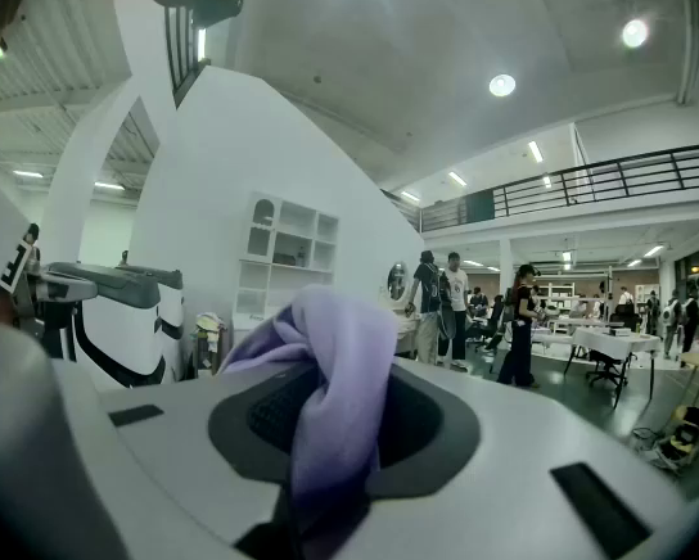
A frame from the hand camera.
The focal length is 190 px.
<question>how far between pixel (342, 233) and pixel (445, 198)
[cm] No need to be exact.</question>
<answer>roughly 717 centimetres</answer>
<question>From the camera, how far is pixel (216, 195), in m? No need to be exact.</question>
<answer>Pixel (216, 195) sits about 1.65 metres away.</answer>
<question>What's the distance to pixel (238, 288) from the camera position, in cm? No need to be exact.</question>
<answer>It's roughly 161 centimetres from the lens.</answer>
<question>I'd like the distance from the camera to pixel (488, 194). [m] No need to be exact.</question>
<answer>It's roughly 4.00 metres from the lens.</answer>
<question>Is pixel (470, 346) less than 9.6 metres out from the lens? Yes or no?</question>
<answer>yes</answer>
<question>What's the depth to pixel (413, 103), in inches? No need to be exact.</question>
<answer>I'd say 153 inches.</answer>
